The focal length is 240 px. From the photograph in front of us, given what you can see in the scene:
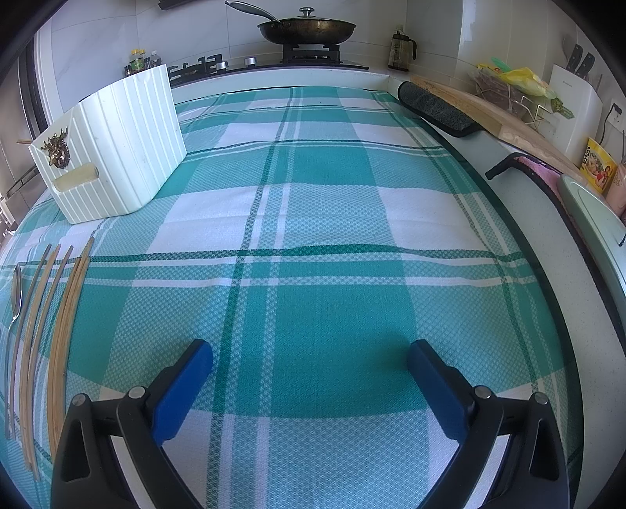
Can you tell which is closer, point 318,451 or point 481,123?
point 318,451

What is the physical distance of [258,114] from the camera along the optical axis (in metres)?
0.32

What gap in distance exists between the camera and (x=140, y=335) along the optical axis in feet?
0.37

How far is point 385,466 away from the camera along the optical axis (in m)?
0.07

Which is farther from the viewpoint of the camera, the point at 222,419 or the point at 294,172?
the point at 294,172

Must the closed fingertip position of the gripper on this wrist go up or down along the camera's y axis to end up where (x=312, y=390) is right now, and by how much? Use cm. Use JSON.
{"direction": "down", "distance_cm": 1.8}

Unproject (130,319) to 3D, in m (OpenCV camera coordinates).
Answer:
(-0.111, 0.031, 0.118)

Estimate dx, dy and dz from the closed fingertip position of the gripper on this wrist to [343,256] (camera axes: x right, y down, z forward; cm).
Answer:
(2.0, -4.5, 1.6)

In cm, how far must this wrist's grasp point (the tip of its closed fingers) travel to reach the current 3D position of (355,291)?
3.5

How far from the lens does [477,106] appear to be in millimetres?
178

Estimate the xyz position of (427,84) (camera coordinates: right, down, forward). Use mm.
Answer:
(202, -315, 278)

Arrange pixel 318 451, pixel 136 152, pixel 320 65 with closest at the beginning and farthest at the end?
pixel 318 451
pixel 136 152
pixel 320 65

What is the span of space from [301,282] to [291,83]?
546mm

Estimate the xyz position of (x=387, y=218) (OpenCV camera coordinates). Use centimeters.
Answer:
(5.7, -3.8, 16.6)

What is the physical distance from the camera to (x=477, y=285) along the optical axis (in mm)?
129

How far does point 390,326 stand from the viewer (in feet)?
0.38

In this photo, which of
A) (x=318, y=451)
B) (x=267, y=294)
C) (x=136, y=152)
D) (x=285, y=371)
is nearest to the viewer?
(x=318, y=451)

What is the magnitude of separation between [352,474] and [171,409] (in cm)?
7.8

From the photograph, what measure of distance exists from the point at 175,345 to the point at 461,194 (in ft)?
0.84

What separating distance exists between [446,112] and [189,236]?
327 millimetres

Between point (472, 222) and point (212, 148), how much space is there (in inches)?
11.41

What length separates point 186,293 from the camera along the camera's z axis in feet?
0.43

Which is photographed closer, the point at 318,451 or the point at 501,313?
the point at 318,451

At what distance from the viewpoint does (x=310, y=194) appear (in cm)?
18.3

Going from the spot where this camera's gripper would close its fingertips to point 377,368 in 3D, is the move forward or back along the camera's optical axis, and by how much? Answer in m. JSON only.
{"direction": "back", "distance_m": 0.025}

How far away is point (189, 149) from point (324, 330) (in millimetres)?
285

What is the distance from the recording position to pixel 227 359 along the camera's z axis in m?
0.11
